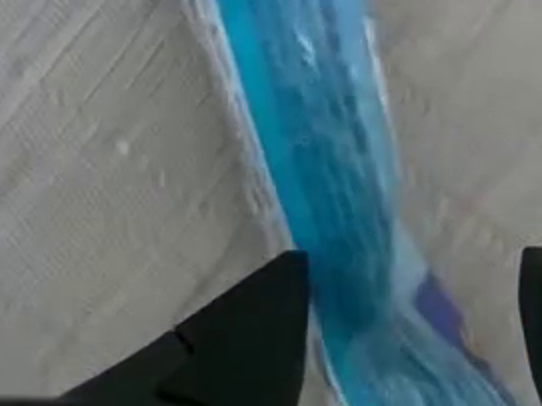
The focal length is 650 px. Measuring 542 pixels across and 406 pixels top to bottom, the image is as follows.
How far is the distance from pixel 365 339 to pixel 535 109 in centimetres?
6.4

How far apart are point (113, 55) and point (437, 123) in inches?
2.58

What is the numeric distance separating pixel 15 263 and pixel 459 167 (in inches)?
3.52

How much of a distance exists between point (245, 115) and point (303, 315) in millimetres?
35

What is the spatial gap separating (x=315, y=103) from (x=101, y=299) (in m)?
0.058

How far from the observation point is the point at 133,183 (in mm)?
128

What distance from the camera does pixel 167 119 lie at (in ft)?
0.415

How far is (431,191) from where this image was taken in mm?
135

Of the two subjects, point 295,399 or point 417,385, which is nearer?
point 295,399

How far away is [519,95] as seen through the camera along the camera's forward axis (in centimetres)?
13.4

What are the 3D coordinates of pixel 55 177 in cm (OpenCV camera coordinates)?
(-3.9, -0.5, 12.6)

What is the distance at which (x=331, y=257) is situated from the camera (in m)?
0.112

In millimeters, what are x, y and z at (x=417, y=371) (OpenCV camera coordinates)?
(27, 31, 117)

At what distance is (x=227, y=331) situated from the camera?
0.251 feet

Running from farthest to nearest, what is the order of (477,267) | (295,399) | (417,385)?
(477,267) → (417,385) → (295,399)

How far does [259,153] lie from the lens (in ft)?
0.363

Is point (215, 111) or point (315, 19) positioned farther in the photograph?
point (215, 111)

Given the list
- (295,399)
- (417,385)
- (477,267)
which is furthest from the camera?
(477,267)

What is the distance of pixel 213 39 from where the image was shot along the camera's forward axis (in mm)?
109

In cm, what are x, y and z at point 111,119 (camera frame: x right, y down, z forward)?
(-2.9, -1.6, 12.5)

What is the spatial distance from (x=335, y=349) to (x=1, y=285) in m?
0.063

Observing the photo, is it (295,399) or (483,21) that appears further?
(483,21)

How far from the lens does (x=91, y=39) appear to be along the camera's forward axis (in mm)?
123
